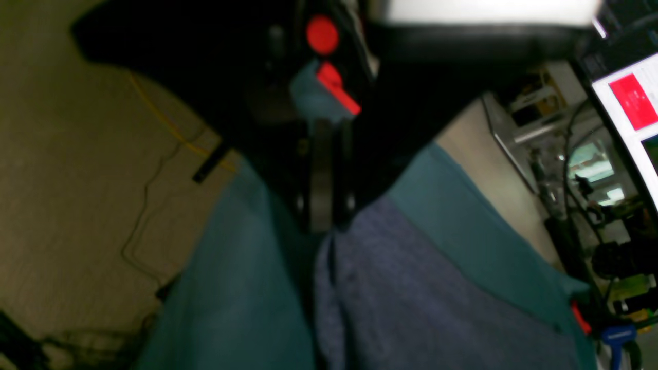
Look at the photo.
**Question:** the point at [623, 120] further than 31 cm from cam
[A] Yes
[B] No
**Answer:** [A]

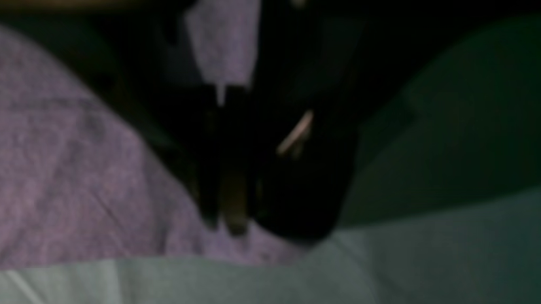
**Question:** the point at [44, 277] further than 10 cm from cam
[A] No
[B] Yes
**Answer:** [B]

